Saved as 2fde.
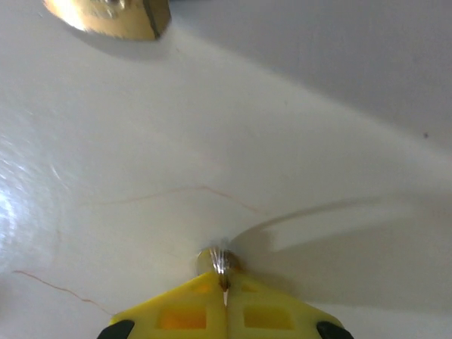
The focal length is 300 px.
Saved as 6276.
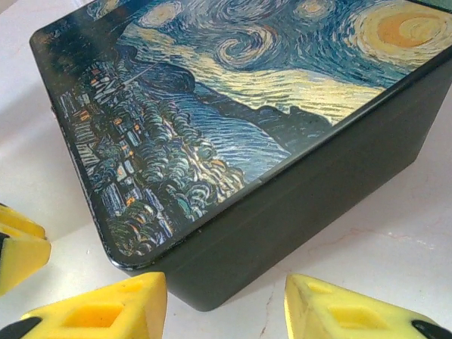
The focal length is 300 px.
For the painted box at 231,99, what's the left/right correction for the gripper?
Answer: right by 0.002 meters
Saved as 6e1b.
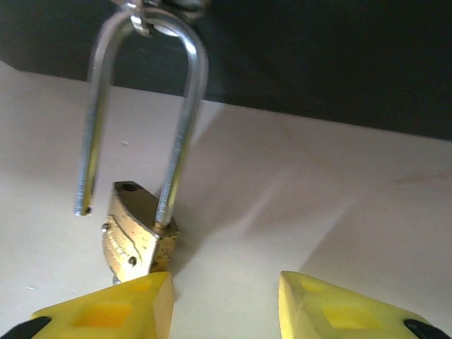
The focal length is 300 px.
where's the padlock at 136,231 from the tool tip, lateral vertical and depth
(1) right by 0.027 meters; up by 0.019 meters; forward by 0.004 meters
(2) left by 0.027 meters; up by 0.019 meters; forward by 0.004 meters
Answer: 2
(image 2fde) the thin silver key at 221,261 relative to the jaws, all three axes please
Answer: left by 0.001 meters; up by 0.009 meters; forward by 0.003 meters
